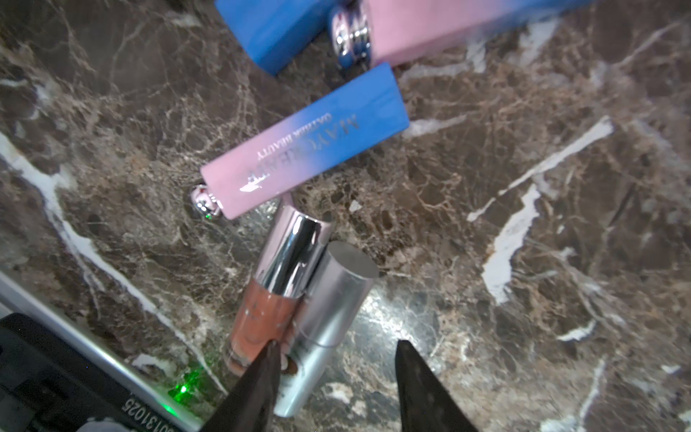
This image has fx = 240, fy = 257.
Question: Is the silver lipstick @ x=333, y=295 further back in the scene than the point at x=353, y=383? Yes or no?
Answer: No.

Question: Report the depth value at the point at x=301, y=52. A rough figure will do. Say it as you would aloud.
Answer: Nine centimetres.

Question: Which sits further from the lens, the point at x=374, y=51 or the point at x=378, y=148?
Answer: The point at x=378, y=148.

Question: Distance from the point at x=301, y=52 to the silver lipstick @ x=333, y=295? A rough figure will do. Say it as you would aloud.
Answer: Eight centimetres.

